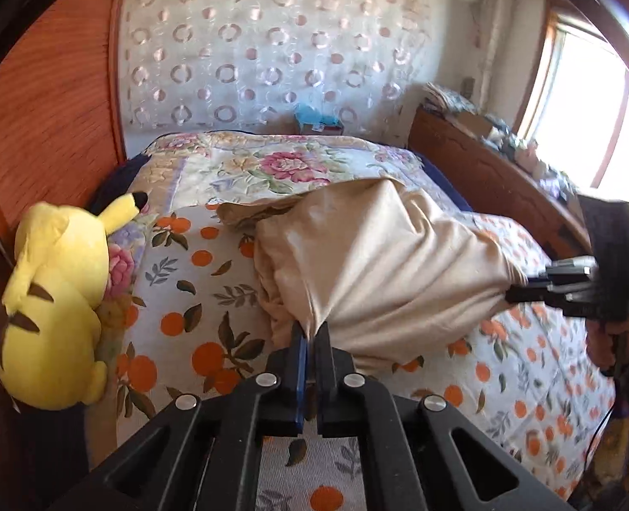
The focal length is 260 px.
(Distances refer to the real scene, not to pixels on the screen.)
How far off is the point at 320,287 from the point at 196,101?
6.171 feet

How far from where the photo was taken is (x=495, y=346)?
203 millimetres

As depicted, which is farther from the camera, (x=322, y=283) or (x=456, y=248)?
(x=456, y=248)

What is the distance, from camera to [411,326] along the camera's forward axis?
16.7 cm

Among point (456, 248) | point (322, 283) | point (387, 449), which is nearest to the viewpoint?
point (387, 449)

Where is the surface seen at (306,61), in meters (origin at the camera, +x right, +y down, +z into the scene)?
(-0.047, -1.359, 1.451)

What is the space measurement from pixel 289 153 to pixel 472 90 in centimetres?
180.4

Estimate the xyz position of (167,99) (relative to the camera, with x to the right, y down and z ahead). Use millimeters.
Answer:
(-1005, -1094, 1350)

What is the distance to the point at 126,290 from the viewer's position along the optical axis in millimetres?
399

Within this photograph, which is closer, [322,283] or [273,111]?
[322,283]

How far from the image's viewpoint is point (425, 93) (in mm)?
1719

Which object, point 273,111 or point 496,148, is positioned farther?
point 273,111

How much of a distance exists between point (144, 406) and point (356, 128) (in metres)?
2.119

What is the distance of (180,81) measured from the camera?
1.291m

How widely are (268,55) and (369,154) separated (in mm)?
1040

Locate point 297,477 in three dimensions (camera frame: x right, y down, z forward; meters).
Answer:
(-0.010, 0.131, 0.112)

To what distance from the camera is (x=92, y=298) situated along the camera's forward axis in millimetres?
322

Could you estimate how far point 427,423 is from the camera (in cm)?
5.9

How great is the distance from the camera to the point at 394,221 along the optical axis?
0.194m

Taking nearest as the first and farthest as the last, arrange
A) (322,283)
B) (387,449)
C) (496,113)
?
(387,449) → (322,283) → (496,113)

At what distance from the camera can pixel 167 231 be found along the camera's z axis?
0.235m

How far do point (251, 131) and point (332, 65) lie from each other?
0.781 m

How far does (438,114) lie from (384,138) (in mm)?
513
